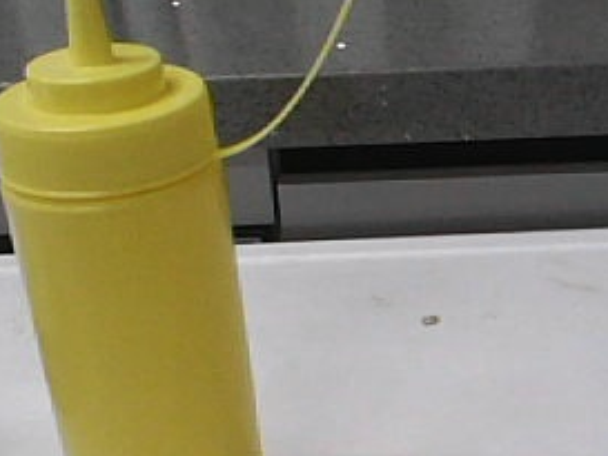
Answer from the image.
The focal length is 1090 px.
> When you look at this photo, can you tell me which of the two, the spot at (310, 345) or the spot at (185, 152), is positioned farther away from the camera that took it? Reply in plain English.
Out of the spot at (310, 345) and the spot at (185, 152), the one further from the camera is the spot at (310, 345).
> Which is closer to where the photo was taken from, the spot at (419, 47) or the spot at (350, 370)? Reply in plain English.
In the comparison between the spot at (419, 47) and the spot at (350, 370), the closer to the camera is the spot at (350, 370).
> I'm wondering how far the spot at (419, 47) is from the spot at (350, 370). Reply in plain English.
The segment joining the spot at (350, 370) and the spot at (419, 47) has a length of 197 mm.
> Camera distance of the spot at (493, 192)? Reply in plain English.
The z-distance from the camera to the spot at (493, 192) is 592 mm.
